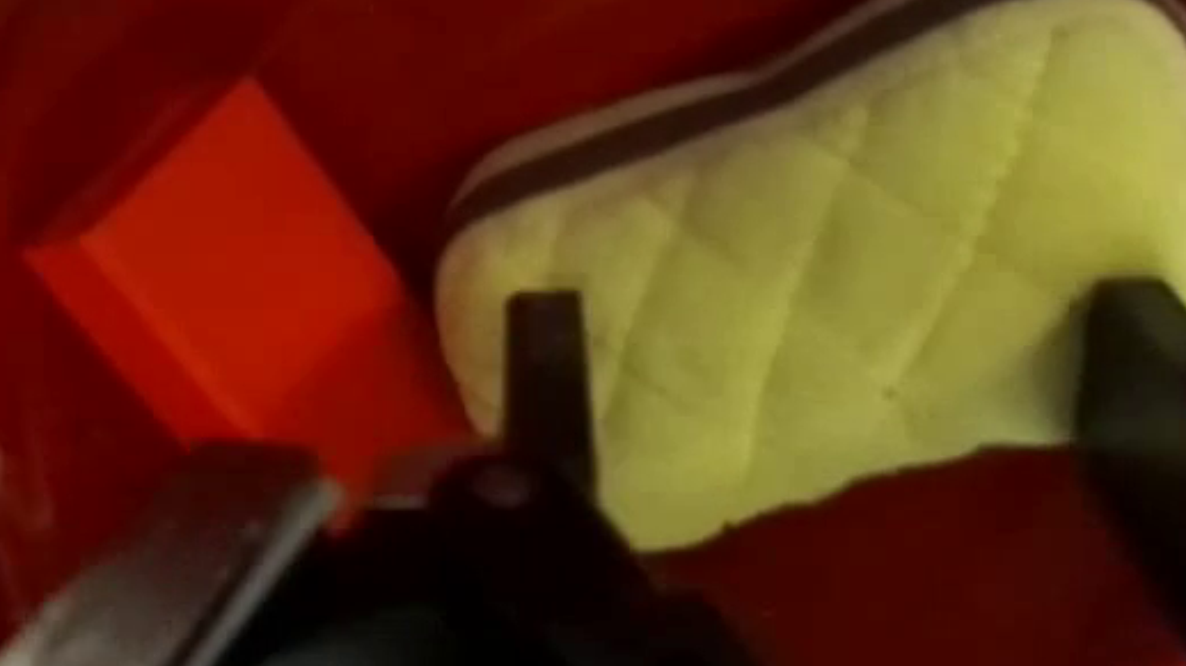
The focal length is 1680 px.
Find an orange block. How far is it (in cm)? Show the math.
Position in the image: (225, 282)
Endpoints: (152, 408), (372, 243)
Span in pixels = √((372 − 152)² + (408 − 243)²) = 275 px
True span ≈ 3.0 cm
Depth = focal length × true span ÷ span in pixels = 1680 × 3.0 ÷ 275 = 18.3 cm
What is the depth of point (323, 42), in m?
0.20
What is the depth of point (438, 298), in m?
0.19
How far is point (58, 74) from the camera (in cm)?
15.9
